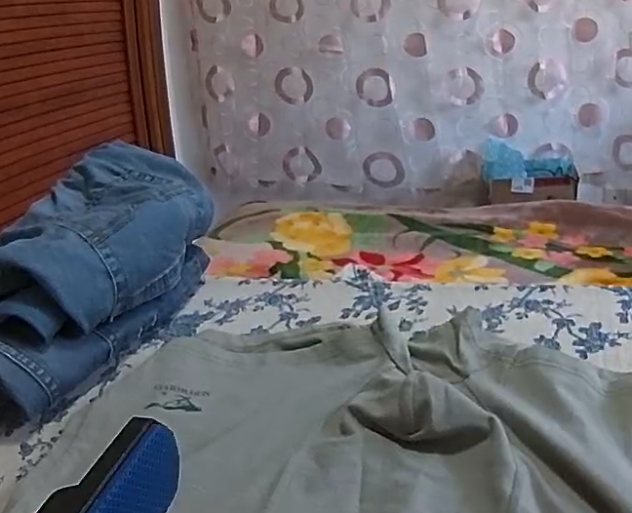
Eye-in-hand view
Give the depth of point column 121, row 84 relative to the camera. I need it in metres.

Approximately 1.37 m.

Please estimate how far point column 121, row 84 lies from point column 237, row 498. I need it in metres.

Approximately 1.33 m.

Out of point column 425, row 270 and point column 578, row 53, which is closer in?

Point column 425, row 270.

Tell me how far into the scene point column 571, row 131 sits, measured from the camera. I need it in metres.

Approximately 1.94 m.

